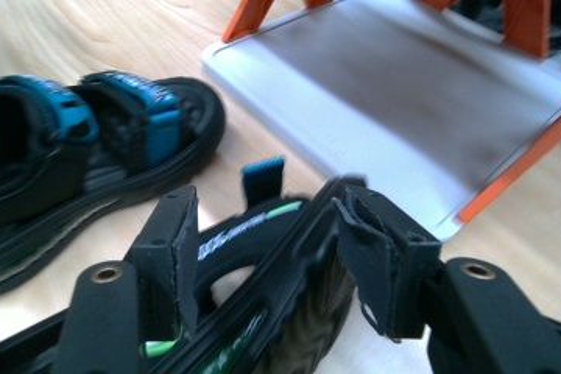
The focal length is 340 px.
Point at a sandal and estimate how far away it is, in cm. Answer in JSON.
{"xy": [22, 198], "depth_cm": 15.3}
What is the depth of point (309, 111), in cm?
26.2
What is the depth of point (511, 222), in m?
0.221
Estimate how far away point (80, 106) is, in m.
0.161
